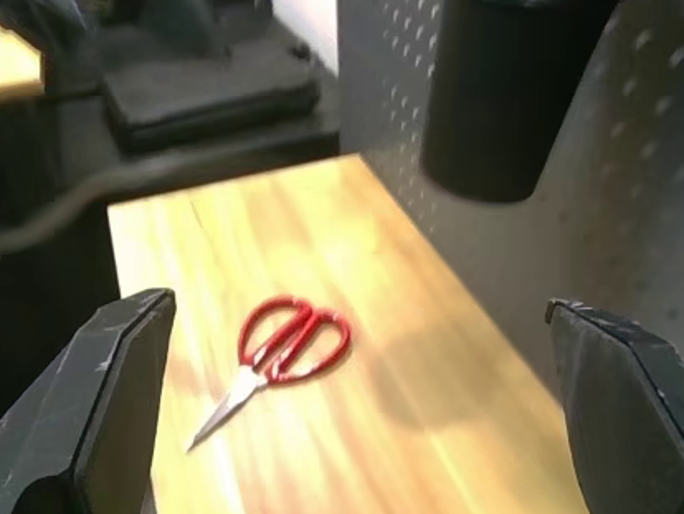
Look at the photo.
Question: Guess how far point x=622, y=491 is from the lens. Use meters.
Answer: That's 0.10 meters.

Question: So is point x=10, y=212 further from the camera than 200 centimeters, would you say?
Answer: No

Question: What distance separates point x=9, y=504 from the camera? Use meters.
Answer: About 0.07 meters.

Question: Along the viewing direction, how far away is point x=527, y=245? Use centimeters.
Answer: Depth: 47 centimeters.

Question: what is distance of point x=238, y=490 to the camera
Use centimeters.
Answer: 42 centimeters from the camera.

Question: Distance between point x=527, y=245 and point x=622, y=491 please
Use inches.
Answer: 15 inches

